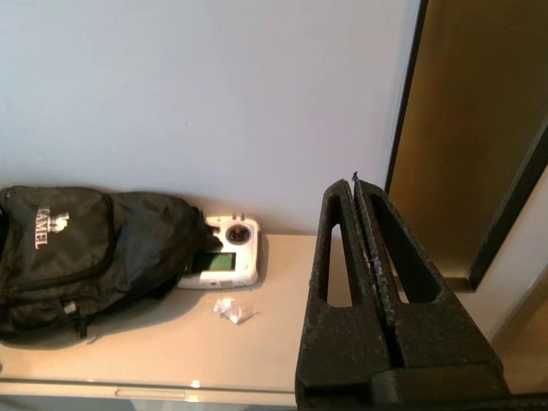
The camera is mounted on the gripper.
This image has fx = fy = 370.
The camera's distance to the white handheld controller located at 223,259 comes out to 737 mm.
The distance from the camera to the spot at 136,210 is 754 mm.
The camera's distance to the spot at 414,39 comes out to 492 mm.
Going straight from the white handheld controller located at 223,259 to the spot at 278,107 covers 316 mm.
